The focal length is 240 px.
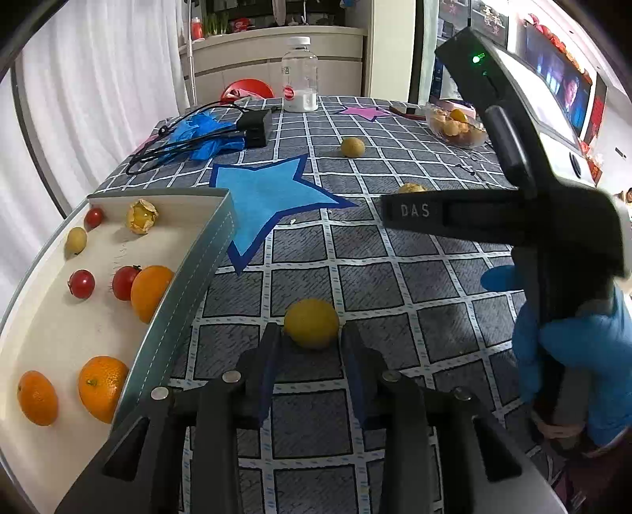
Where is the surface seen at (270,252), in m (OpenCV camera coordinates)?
(-0.027, -0.012, 0.166)

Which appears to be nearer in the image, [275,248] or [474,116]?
[275,248]

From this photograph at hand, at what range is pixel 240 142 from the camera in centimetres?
26.5

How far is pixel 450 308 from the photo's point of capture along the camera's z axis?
0.13 meters

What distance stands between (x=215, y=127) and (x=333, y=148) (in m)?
0.18

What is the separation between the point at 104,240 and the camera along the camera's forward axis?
0.18 m

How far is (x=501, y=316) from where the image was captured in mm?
128

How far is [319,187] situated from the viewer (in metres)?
0.21

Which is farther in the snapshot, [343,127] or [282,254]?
[343,127]

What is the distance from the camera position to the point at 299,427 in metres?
0.10

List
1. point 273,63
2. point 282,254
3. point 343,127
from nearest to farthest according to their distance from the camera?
point 282,254 → point 343,127 → point 273,63

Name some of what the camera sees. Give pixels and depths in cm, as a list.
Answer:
- small round yellow fruit (311, 323): 11.0 cm
- husked physalis (142, 216): 16.8 cm
- white tray (186, 257): 12.0 cm

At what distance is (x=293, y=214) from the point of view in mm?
192

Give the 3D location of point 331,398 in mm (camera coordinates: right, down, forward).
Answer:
(10, 62, 106)

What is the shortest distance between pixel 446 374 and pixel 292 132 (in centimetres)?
34.5

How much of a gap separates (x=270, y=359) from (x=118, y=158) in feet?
3.03

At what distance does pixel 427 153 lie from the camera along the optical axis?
0.28 meters

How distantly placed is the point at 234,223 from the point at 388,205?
0.11 meters
